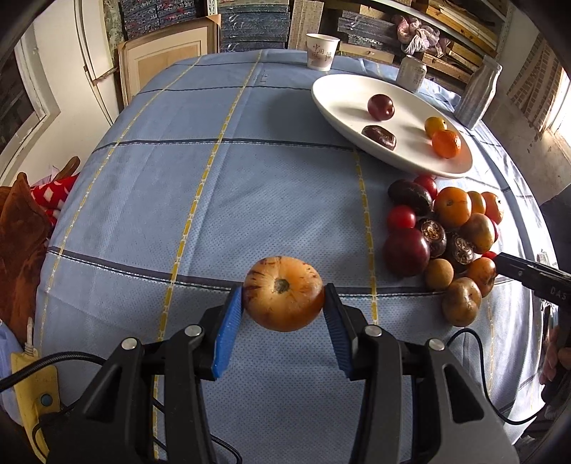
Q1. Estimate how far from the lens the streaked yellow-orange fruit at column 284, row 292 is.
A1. 11.3 cm

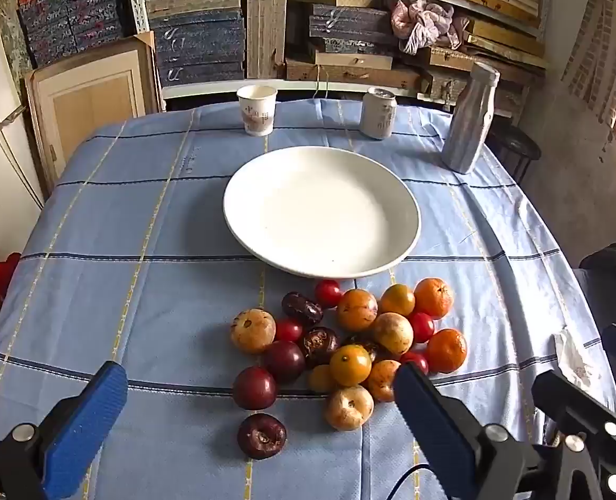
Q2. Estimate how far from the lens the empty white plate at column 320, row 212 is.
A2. 43.9 cm

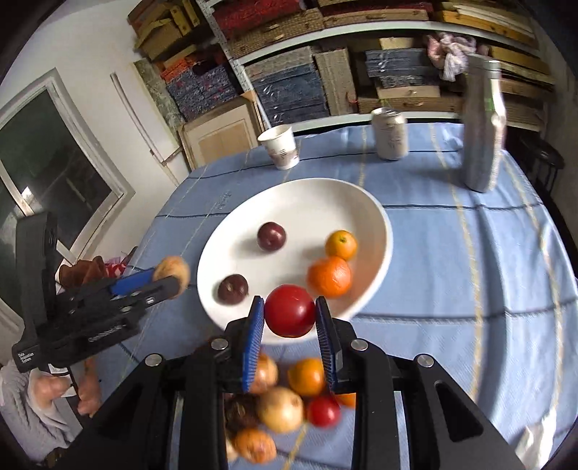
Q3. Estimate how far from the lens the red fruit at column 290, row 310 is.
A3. 11.3 cm

